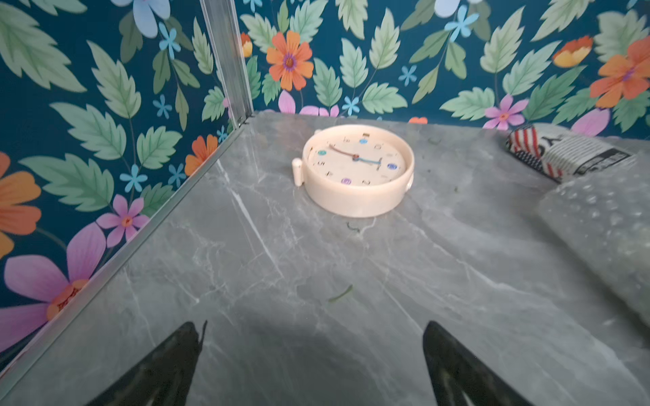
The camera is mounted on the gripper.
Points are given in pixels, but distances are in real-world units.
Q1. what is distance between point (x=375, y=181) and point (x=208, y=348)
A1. 194 mm

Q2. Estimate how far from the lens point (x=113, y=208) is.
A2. 276 mm

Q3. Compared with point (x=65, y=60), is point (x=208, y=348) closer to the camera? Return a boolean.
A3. true

